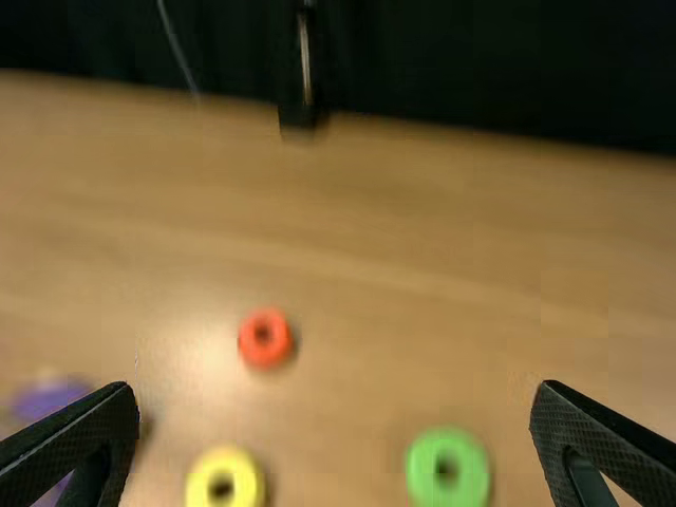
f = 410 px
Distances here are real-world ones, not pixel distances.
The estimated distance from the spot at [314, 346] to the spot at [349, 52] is 18 inches.
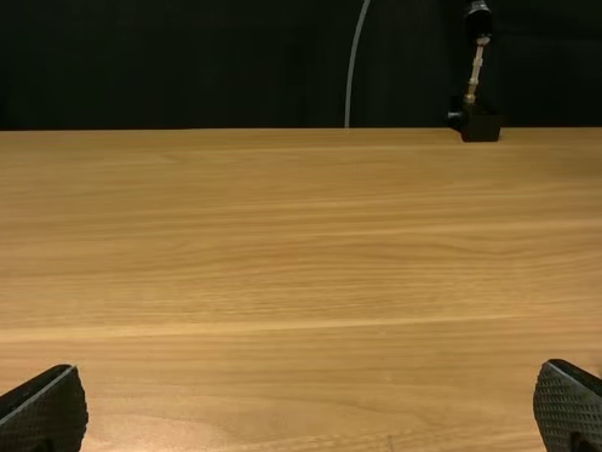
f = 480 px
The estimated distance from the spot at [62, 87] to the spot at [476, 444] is 26 inches.
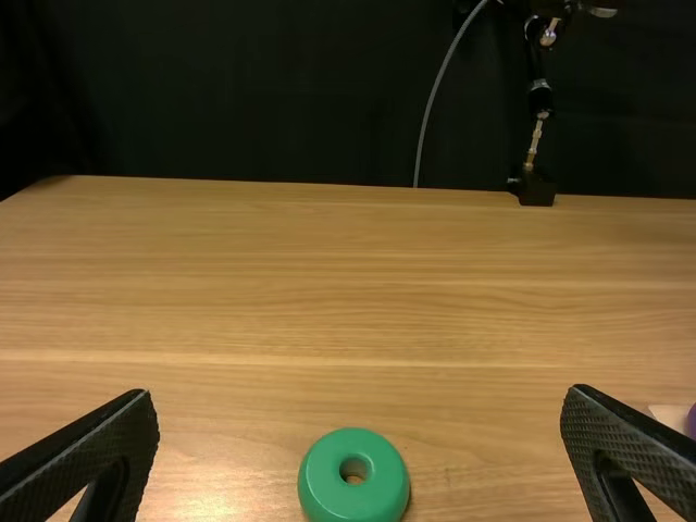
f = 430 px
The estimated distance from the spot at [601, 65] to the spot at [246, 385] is 28 inches.
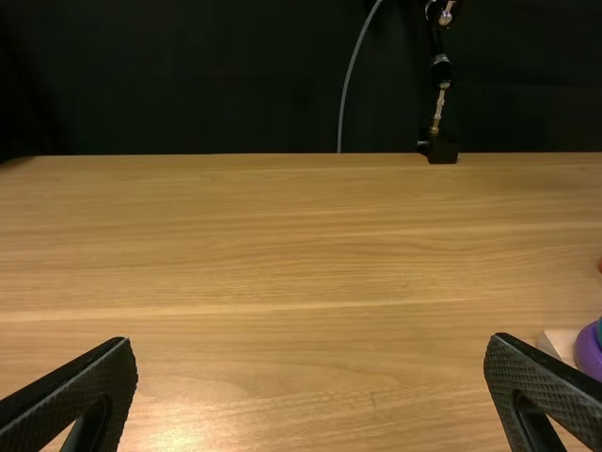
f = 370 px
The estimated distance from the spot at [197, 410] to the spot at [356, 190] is 13 inches.
